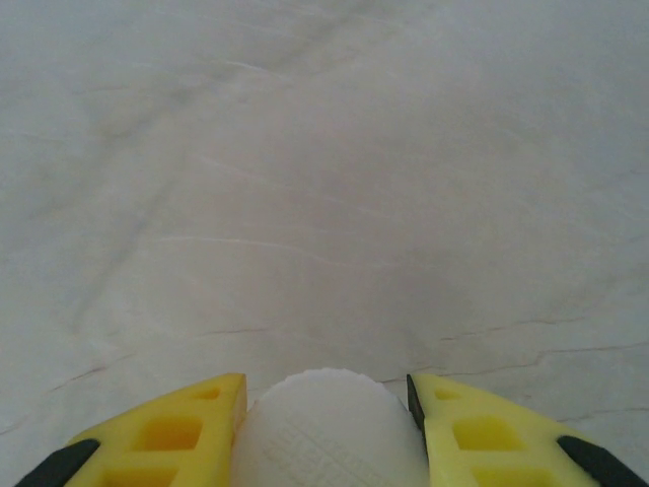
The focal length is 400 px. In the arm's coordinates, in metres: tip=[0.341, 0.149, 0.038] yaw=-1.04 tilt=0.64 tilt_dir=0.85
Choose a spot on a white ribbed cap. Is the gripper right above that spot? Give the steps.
White ribbed cap: at (330, 436)
Where the gripper would land: (326, 395)
Offset right in the picture ≈ 0.006 m
Offset up in the picture ≈ -0.001 m
Picture right, in the arm's axes = (cos(yaw), sin(yaw)) = (cos(-1.04), sin(-1.04)) = (0.506, -0.862)
Picture up, in the arm's axes = (-sin(yaw), cos(yaw)) = (0.862, 0.506)
Move = offset right × picture right + offset up × picture up = 0.006 × (0.506, -0.862) + (-0.001) × (0.862, 0.506) = (0.002, -0.006) m
Goal = tip + move = (0.341, 0.149) + (0.002, -0.006) = (0.343, 0.143) m
Length of the move = √(0.002² + (-0.006)²) = 0.006 m
Lined up (within 0.02 m)? 0.006 < 0.02, so yes
